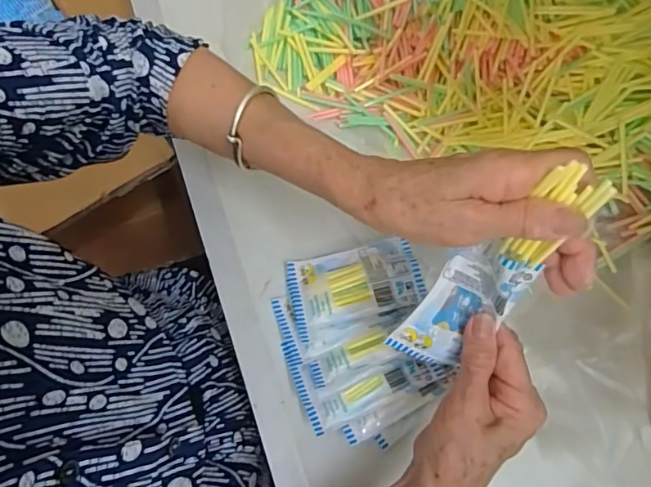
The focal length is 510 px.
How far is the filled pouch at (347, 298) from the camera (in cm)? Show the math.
Edges: (290, 307), (421, 270)
Real size: about 11.0 cm
Size in the image = sqrt((421 - 290)^2 + (307 - 270)^2) = 136 px
Depth = focal length * real size / size in the image = 510 * 11.0 / 136 = 41.2 cm
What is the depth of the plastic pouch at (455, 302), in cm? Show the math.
Edges: (498, 240), (407, 354)
Real size: about 9.2 cm
Size in the image = sqrt((498 - 407)^2 + (354 - 240)^2) = 146 px
Depth = focal length * real size / size in the image = 510 * 9.2 / 146 = 32.1 cm
